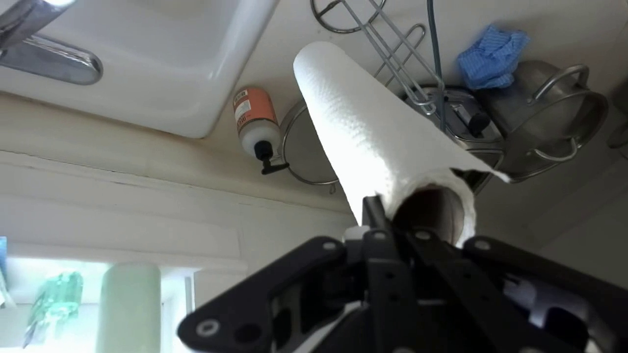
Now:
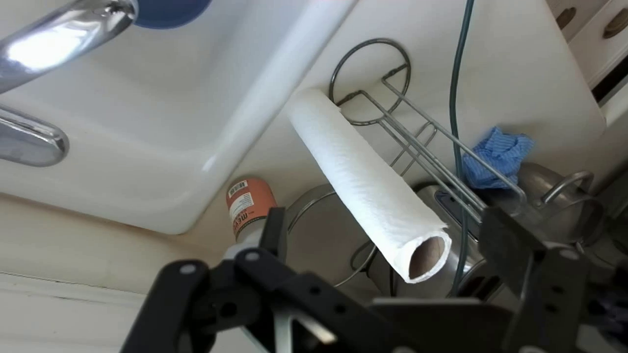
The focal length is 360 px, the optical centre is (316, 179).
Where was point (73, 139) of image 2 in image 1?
[105, 62]
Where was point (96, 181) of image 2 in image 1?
[128, 95]
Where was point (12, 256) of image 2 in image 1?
[78, 152]
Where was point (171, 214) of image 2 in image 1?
[191, 121]
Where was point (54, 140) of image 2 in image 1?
[91, 63]
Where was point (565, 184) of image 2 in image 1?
[556, 79]
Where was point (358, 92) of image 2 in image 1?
[339, 1]
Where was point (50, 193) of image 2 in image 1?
[97, 106]
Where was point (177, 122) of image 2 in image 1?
[183, 42]
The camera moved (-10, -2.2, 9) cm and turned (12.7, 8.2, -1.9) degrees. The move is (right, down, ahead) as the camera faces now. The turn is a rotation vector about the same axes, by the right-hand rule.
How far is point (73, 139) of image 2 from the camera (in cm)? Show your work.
In image 1: (105, 62)
Lens distortion: small
Corrected for the turn = (105, 62) rotated by (-12.7, -8.2, 1.9) degrees = (45, 131)
Shift in x = 45 - 73 = -28 px
Pixels from centre = 45 - 316 = -271 px
Depth = (focal length * move right - pixels from centre * move ahead) / shift = (360 * (-10) - (-271) * 9) / (-28) = (-3600 - (-2439)) / (-28) = -1161 / (-28) = 41.5 cm
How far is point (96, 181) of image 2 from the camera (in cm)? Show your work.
In image 1: (128, 95)
Lens distortion: small
Corrected for the turn = (128, 95) rotated by (-12.7, -8.2, 1.9) degrees = (65, 165)
Shift in x = 65 - 96 = -31 px
Pixels from centre = 65 - 316 = -251 px
Depth = (focal length * move right - pixels from centre * move ahead) / shift = (360 * (-10) - (-251) * 9) / (-31) = (-3600 - (-2259)) / (-31) = -1341 / (-31) = 43.3 cm
